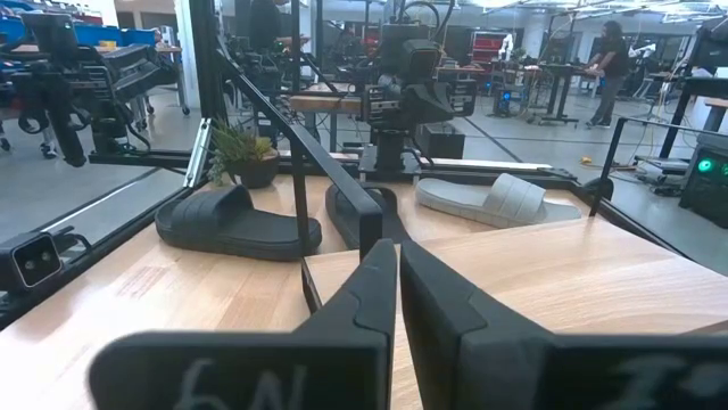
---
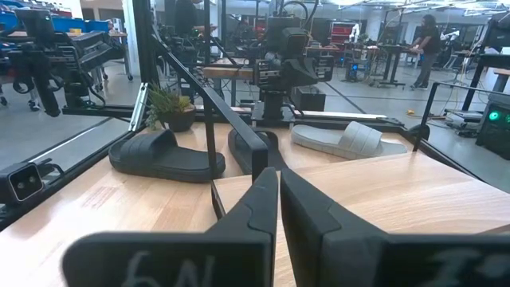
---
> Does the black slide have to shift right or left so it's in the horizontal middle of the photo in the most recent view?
right
